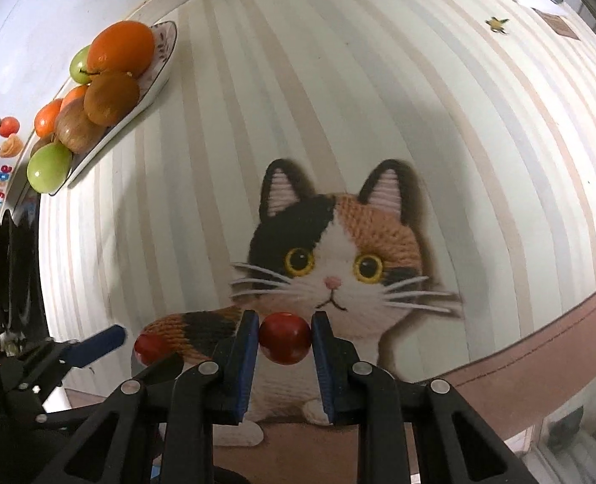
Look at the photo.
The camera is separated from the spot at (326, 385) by 7.8 centimetres.
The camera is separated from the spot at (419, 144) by 13.4 centimetres.
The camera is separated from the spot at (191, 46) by 19.7 centimetres.
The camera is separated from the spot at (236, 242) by 16.0 centimetres.
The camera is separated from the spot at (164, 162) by 18.6 centimetres.
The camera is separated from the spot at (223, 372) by 7.7 centimetres.
